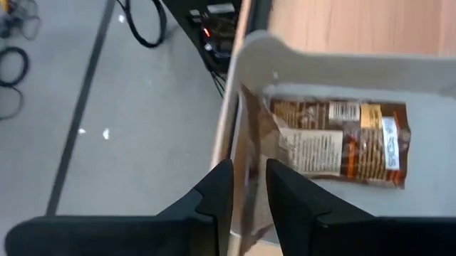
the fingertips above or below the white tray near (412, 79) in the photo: below
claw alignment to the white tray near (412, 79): right: 14cm / up: 3cm
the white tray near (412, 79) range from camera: 19cm
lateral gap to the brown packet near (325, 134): right: 7cm
